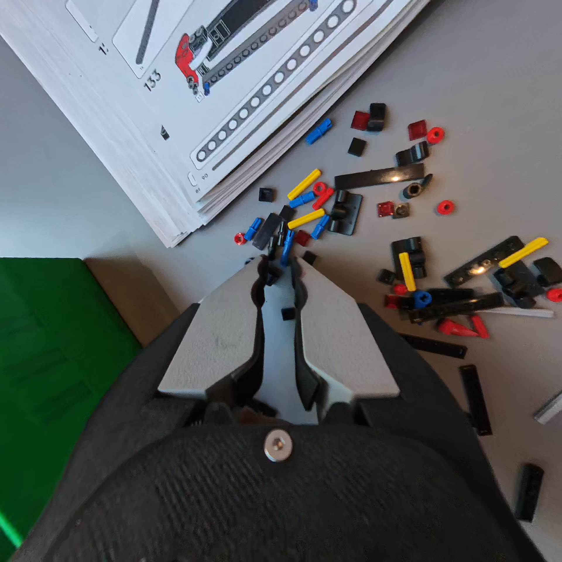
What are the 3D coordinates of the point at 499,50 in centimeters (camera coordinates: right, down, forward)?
(10.9, -11.5, 11.8)

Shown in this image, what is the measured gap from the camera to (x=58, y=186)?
6.87 inches

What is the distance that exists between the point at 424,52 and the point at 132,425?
0.658 ft

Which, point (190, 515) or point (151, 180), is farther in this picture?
point (151, 180)

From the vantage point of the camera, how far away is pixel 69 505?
0.045m

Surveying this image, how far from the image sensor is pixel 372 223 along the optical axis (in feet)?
0.468

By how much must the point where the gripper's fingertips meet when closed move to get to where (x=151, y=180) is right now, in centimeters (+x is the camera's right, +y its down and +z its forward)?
(-8.5, -5.1, 0.4)

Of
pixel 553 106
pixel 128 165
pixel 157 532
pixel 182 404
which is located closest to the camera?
pixel 157 532

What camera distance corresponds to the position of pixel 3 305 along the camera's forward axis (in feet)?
0.400

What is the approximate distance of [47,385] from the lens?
12.0cm

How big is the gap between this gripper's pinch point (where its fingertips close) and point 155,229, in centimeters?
9.0

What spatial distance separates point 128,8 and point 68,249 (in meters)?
0.161

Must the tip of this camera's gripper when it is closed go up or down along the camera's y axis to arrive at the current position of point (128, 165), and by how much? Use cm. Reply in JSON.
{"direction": "up", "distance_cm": 6.2}

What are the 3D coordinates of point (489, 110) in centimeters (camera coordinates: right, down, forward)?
(10.8, -8.9, 12.3)

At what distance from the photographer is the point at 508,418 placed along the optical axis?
14.9 cm

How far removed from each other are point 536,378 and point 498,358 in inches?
0.94

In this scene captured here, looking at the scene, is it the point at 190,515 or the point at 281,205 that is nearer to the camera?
the point at 190,515

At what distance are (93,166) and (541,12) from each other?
0.267 meters

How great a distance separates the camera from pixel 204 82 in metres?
0.134

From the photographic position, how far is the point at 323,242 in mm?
150

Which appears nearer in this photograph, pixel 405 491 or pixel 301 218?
pixel 405 491

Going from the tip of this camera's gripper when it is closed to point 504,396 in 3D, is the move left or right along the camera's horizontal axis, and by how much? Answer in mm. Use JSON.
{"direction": "right", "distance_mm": 140}

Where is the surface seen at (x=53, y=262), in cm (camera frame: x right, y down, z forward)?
(-15.3, -1.3, 15.9)

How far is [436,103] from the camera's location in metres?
0.126

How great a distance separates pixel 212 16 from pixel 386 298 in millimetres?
185

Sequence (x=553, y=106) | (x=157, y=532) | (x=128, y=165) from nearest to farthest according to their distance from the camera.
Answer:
(x=157, y=532), (x=553, y=106), (x=128, y=165)

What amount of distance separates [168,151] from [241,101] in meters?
0.056
